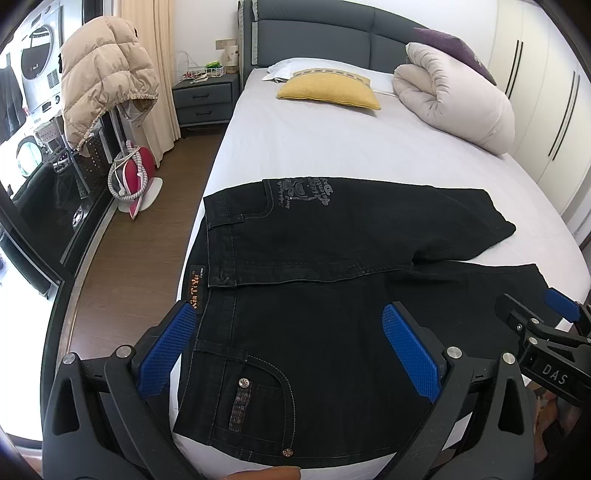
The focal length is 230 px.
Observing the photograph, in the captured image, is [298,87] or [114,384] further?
[298,87]

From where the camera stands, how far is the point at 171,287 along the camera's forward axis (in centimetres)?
93.4

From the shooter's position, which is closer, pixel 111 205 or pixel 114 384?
pixel 114 384

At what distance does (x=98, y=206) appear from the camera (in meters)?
1.047

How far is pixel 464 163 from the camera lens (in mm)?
666

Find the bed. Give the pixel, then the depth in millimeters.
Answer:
[332, 147], 584 millimeters

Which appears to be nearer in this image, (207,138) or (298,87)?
(298,87)

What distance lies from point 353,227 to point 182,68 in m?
1.995

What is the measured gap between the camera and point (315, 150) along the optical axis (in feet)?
1.846

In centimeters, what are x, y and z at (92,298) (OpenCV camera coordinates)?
(-104.4, 30.5, 82.0)

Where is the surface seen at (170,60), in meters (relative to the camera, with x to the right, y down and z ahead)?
(-0.901, -1.322, 1.124)

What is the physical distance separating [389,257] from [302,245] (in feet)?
0.432

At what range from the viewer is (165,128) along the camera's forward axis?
1.347 meters

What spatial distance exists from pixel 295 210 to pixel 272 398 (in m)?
0.276

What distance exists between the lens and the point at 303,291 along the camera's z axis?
282 millimetres

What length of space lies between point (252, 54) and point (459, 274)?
181.9cm

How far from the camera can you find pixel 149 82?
2.542 ft

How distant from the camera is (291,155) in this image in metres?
0.538
